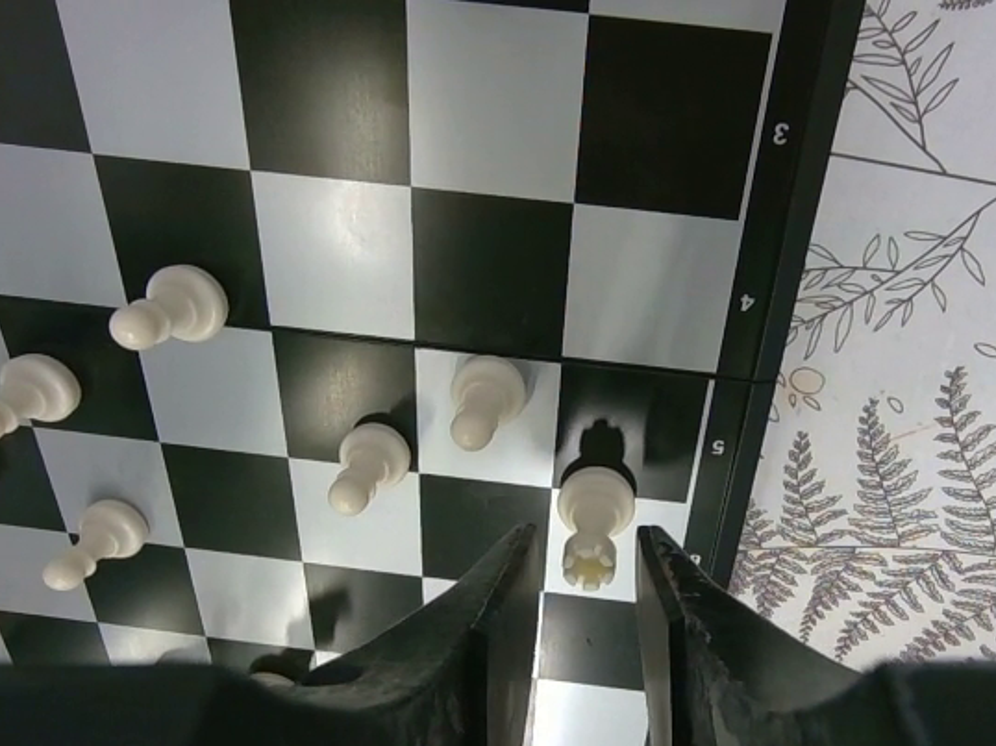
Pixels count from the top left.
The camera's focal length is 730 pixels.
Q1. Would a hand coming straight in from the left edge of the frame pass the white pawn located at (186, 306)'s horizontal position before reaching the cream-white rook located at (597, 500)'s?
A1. yes

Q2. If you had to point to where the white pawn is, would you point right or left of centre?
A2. left

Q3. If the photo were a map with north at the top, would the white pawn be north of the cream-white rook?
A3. yes

